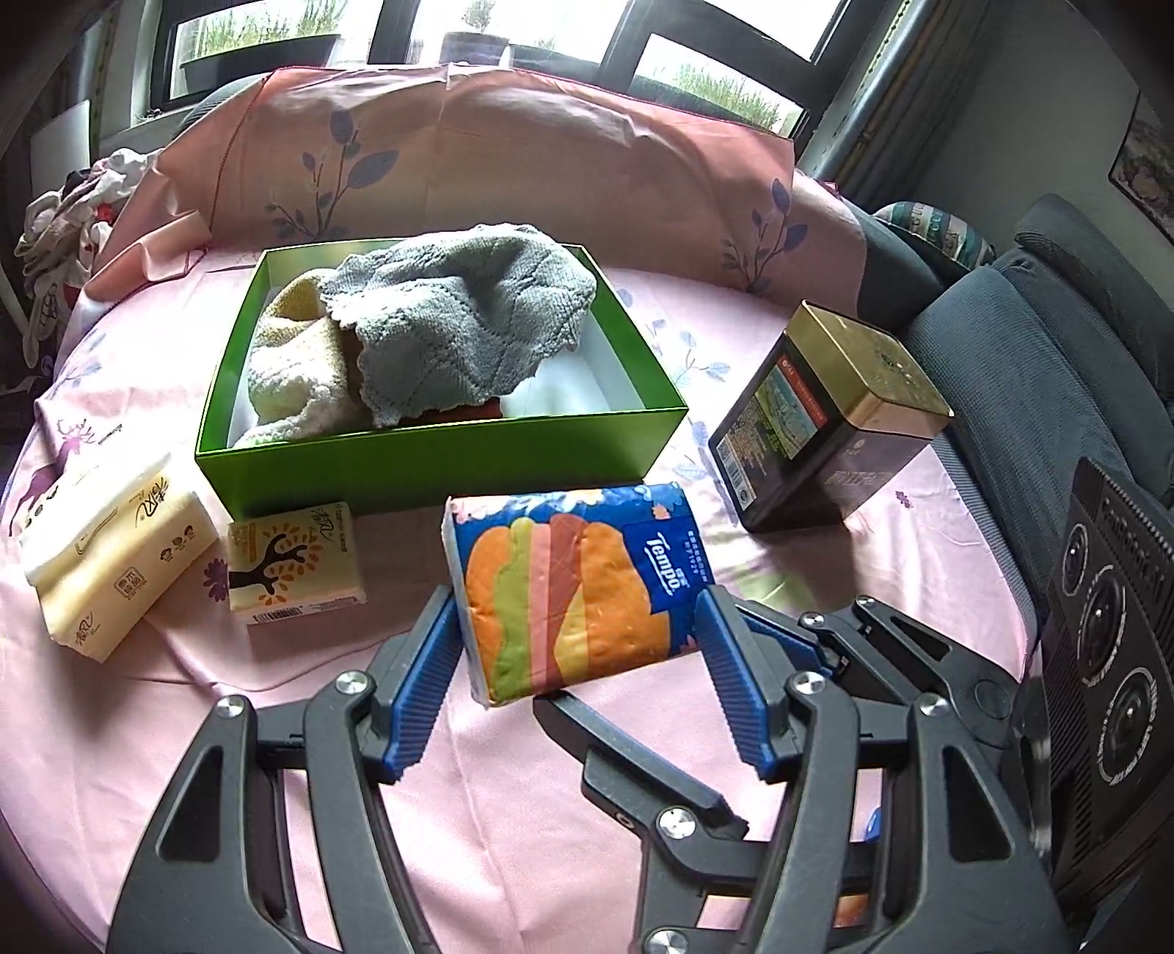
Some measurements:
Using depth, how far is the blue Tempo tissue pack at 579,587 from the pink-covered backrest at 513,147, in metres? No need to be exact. around 0.52m
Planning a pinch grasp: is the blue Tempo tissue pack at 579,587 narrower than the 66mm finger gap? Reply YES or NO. YES
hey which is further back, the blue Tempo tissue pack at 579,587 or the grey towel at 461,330 the grey towel
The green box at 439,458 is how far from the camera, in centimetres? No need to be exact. around 22cm
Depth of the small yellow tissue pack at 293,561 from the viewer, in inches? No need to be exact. around 7in
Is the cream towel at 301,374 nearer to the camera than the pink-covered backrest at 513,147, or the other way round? the cream towel
